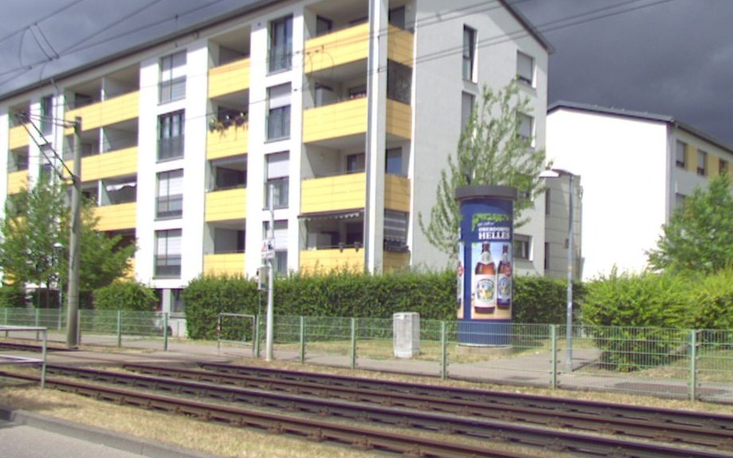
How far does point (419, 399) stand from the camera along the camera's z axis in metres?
11.9

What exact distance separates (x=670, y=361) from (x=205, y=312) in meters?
18.4

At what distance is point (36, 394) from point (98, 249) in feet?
86.3

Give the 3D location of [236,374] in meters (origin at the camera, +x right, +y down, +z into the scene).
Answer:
(-2.48, 2.70, 15.05)

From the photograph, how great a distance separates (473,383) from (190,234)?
2399 cm

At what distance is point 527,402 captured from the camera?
12224 millimetres

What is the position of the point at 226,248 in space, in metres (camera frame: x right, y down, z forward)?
(-6.48, 0.89, 36.97)

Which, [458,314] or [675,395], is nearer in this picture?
[675,395]

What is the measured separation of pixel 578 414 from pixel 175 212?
94.7ft

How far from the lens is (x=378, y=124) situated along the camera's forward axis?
29.0 meters

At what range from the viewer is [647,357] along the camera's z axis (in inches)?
630

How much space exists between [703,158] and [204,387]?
125 feet

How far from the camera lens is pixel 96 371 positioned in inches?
624

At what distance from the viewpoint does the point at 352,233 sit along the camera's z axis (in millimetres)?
32484

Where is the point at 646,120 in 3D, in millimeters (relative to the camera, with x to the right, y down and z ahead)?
(14345, -5421, 40505)

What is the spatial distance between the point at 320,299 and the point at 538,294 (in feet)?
23.1

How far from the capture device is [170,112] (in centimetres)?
3848

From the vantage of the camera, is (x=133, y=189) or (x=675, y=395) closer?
(x=675, y=395)

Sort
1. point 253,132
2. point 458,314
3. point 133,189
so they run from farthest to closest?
1. point 133,189
2. point 253,132
3. point 458,314

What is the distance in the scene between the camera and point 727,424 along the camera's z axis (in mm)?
10153

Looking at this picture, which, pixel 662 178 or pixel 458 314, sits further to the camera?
pixel 662 178

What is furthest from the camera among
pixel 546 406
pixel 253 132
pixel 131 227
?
pixel 131 227

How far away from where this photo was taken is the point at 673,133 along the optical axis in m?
40.4
